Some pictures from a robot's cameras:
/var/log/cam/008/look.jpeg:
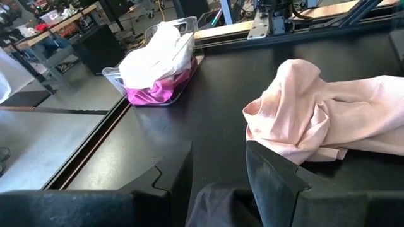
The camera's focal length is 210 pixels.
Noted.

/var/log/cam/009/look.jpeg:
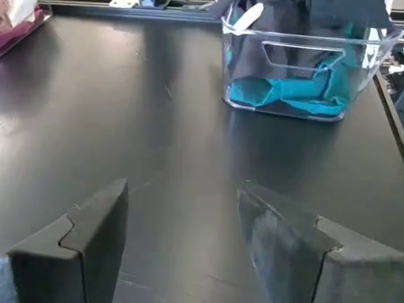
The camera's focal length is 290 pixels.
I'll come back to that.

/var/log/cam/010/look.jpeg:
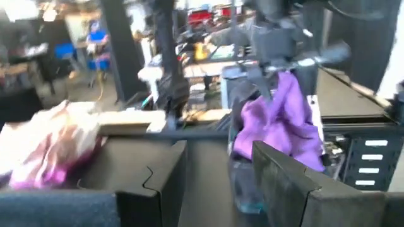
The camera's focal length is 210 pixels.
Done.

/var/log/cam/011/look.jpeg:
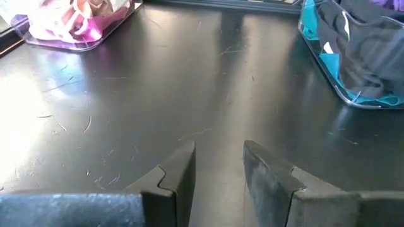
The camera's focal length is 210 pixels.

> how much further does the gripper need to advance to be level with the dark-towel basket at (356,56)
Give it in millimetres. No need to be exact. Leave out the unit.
147
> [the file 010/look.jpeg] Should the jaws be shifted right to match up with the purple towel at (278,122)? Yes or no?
yes
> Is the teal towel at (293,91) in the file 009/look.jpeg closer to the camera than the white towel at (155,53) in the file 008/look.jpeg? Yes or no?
yes
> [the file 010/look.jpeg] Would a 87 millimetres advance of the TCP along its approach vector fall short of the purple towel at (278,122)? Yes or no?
yes
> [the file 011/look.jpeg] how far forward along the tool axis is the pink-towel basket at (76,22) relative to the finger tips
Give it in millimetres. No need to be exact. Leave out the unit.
264
